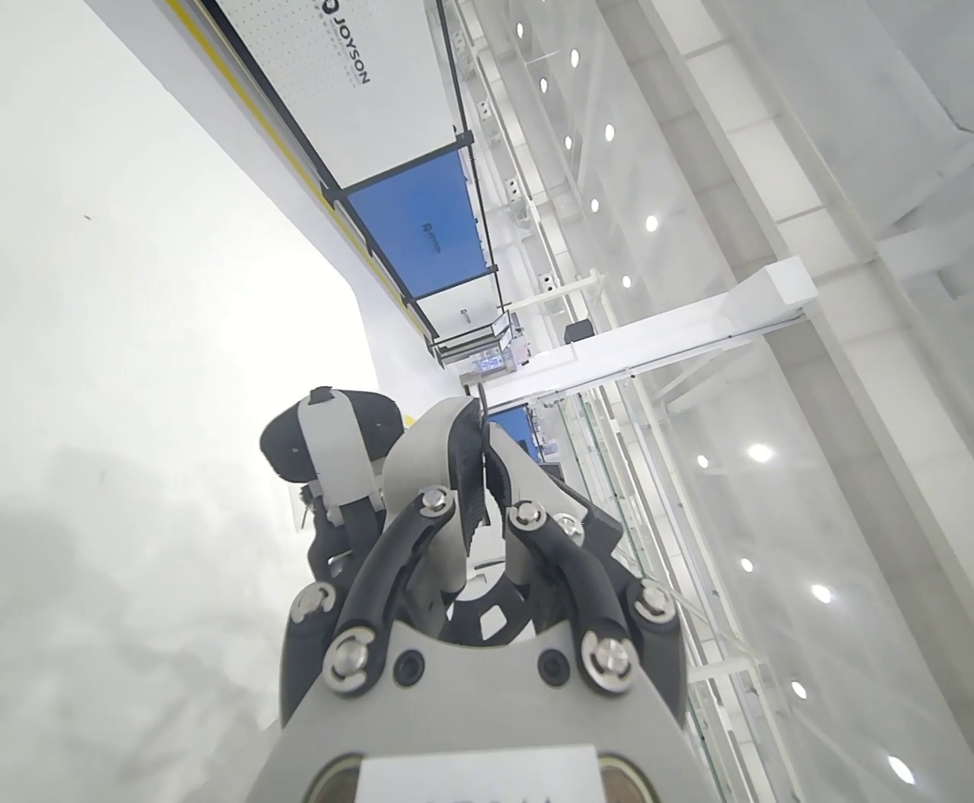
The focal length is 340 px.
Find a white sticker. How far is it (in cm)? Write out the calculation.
Pixel: (545, 773)
Endpoints: (360, 774), (599, 774)
Span in pixels = 599 - 360 = 239 px
True span ≈ 3.3 cm
Distance = focal length × true span / span in pixels = 340 × 3.3 / 239 = 4.7 cm
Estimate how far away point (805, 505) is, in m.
2.90
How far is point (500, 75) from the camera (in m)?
4.61
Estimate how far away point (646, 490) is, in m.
4.93
